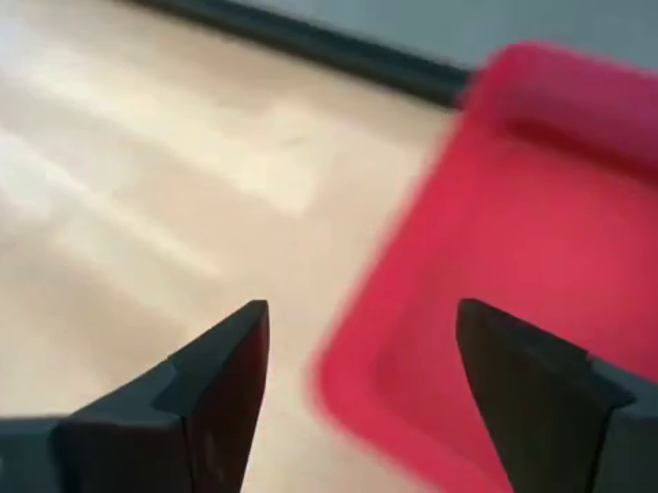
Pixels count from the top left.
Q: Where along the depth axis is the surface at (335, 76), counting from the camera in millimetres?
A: 298 mm
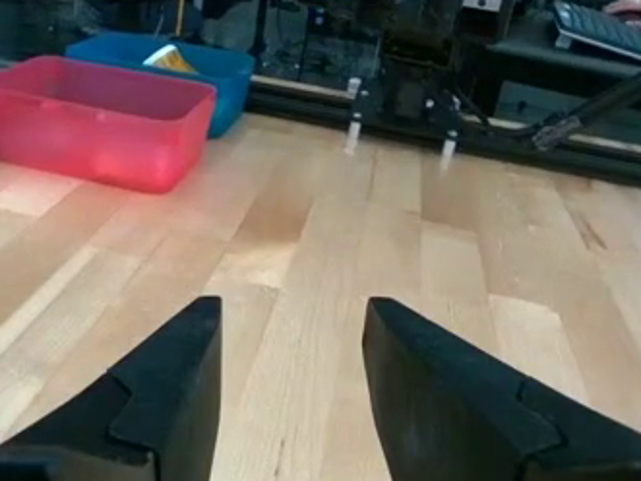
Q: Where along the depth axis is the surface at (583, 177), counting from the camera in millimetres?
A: 759 mm
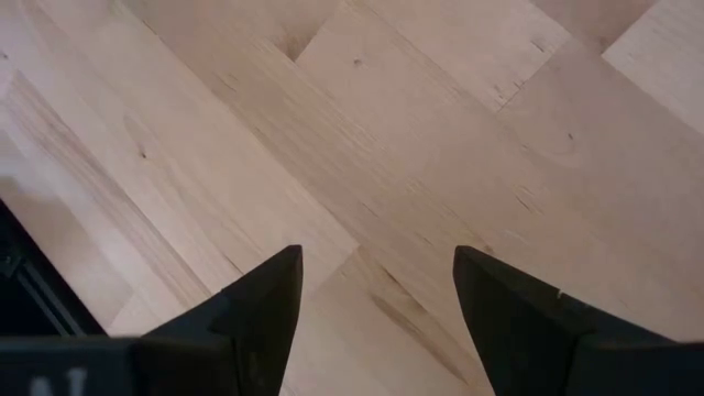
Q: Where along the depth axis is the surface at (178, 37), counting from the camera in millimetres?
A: 226 mm
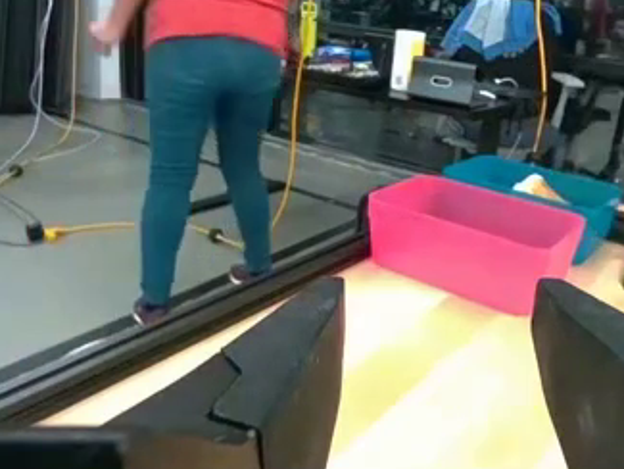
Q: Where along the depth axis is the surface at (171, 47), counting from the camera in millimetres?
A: 1611 mm
